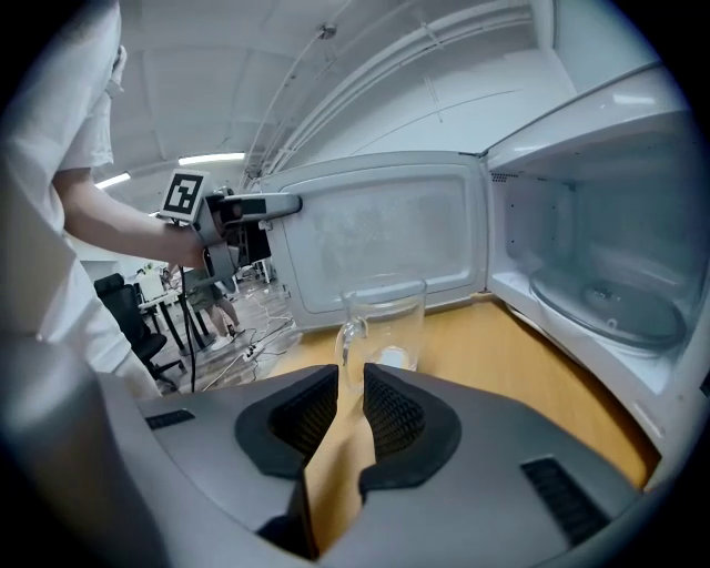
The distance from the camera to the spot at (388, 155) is 20.0 cm.
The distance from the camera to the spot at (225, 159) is 246.0 cm.
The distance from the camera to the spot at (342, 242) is 24.6 cm.
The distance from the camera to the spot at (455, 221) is 22.8 cm.
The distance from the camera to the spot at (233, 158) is 254.4 cm.
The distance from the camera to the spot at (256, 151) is 294.8 cm.
